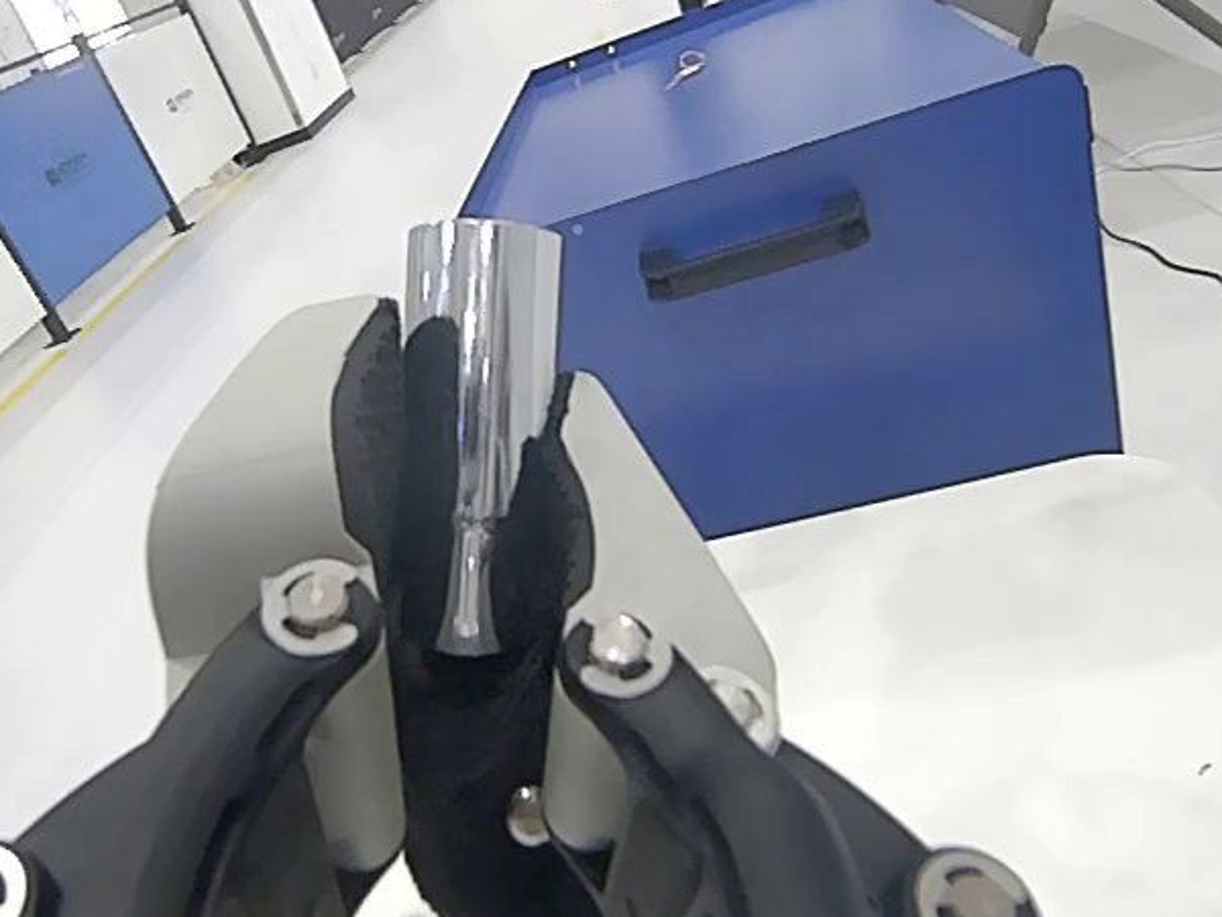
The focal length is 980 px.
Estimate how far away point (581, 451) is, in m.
0.115
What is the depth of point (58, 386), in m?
3.883
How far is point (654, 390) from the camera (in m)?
0.676
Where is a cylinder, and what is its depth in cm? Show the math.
Position in the image: (485, 276)
Endpoints: (464, 652), (485, 221)
Span in pixels = sqrt((485 - 464)^2 + (652 - 221)^2) = 432 px
Physical span: about 5.2 cm
Depth = focal length * physical span / span in pixels = 980 * 5.2 / 432 = 11.8 cm
